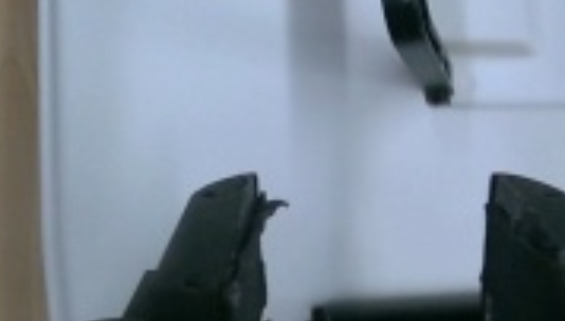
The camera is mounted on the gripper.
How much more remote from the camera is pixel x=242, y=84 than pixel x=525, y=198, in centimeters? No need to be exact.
about 6 centimetres
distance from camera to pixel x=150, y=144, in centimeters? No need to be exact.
about 15 centimetres
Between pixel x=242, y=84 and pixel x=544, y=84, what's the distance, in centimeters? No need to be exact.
about 8 centimetres
